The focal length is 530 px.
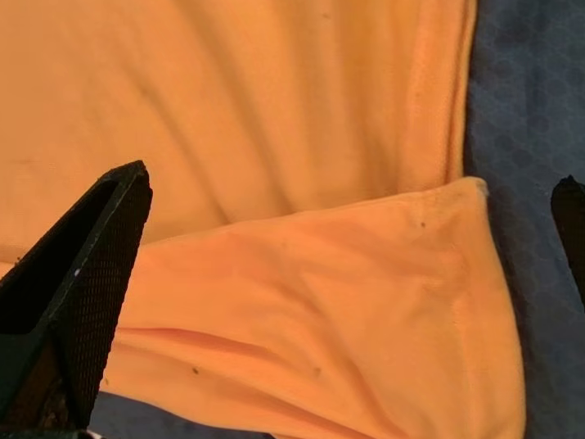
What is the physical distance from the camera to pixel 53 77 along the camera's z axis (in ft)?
0.968

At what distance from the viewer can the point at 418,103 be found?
0.652 feet

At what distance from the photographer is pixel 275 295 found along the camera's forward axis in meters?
0.227

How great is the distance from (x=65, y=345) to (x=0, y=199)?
0.294 m

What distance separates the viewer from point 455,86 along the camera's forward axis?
193 mm

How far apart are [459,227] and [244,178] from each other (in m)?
0.103

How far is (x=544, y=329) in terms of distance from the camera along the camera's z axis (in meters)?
0.191

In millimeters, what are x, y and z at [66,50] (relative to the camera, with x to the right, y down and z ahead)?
(-123, -92, 287)

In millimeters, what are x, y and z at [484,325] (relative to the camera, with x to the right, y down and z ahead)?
(68, 37, 185)

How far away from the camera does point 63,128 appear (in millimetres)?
297

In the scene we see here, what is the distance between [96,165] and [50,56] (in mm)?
67

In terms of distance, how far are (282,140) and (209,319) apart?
90 millimetres

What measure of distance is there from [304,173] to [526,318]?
0.333ft

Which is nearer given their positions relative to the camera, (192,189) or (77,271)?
(77,271)

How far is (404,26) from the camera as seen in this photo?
0.202m

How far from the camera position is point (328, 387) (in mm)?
217

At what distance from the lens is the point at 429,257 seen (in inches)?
7.30

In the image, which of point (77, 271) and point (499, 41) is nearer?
point (77, 271)

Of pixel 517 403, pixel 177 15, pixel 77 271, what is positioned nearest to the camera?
pixel 77 271

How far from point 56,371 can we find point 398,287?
0.135 meters

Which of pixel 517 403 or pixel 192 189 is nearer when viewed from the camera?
pixel 517 403

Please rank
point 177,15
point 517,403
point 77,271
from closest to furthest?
1. point 77,271
2. point 517,403
3. point 177,15

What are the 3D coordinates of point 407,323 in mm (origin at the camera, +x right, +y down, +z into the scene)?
(42, 38, 193)
